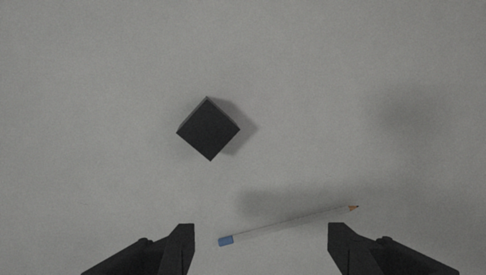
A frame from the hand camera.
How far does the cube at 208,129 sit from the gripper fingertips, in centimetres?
8.3
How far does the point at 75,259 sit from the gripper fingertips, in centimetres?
18.8
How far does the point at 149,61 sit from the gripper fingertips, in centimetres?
15.5
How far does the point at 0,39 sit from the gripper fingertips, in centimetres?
22.8
